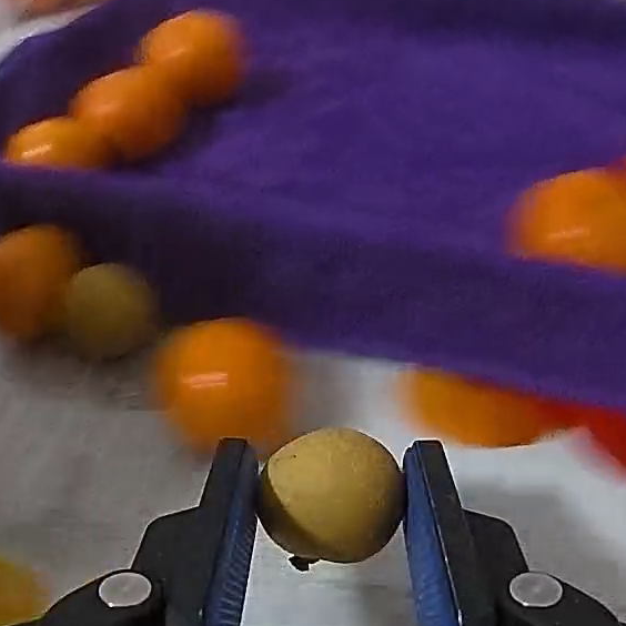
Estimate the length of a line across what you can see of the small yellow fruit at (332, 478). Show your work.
Real span ≈ 2.2 cm
Edges: (332, 428), (332, 561)
Apparent span = 561 - 428 = 133 px
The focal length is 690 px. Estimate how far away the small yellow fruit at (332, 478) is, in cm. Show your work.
Distance = focal length · real span / apparent span = 690 · 2.2 / 133 = 11.4 cm
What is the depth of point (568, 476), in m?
0.154
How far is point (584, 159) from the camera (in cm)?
24.1
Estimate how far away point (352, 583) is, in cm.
13.8
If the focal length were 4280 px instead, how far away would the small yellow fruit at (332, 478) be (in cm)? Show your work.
Distance = focal length · real span / apparent span = 4280 · 2.2 / 133 = 70.8 cm
